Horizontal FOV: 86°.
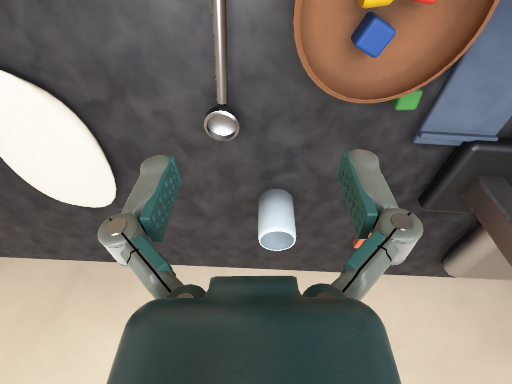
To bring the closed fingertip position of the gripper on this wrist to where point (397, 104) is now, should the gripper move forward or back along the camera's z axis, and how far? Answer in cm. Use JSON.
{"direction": "forward", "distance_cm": 24.0}

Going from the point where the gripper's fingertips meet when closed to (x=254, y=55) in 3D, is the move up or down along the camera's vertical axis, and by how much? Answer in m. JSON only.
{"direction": "up", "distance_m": 0.164}

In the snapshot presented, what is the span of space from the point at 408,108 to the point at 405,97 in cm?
1.9

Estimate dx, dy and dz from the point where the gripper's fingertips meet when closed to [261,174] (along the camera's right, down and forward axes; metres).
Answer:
(0.009, -0.021, 0.383)

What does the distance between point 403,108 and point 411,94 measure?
2.0 centimetres

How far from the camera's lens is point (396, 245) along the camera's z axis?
0.277ft

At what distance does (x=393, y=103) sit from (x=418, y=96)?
2.9 centimetres

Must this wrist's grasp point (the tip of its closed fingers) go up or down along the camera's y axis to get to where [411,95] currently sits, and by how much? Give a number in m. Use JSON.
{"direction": "up", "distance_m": 0.112}

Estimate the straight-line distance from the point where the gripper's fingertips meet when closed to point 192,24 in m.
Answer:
0.290

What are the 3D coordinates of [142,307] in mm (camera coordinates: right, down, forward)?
(-25, 26, 61)

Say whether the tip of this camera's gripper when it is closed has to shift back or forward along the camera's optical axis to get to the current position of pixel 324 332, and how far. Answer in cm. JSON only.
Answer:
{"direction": "back", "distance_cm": 6.6}

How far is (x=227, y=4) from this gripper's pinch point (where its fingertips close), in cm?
28.0

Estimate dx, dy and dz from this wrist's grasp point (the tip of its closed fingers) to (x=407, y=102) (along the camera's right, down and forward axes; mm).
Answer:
(196, -105, 236)

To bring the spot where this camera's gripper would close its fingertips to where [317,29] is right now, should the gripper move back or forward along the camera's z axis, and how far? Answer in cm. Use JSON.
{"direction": "forward", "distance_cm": 20.5}

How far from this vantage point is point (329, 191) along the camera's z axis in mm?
533

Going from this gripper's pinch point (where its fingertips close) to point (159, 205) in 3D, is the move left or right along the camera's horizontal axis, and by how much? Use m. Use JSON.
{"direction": "left", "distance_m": 0.037}

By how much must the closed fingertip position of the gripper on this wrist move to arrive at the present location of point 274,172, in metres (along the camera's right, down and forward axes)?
(0.033, -0.024, 0.379)

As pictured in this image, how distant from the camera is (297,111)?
0.408m

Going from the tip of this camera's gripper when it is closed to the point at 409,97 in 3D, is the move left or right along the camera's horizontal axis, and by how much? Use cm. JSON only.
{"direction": "right", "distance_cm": 19.6}

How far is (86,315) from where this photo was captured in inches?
34.77
